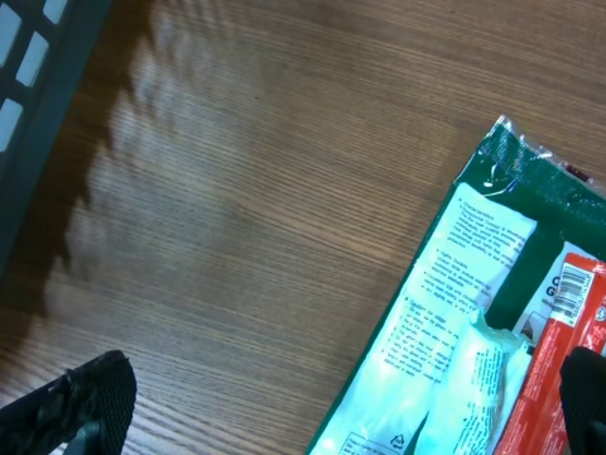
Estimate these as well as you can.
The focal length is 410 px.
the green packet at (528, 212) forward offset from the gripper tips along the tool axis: 15.4 centimetres.
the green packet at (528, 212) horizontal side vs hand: Right.
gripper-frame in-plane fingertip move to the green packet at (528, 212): 10.7 centimetres right; 2.6 centimetres down.
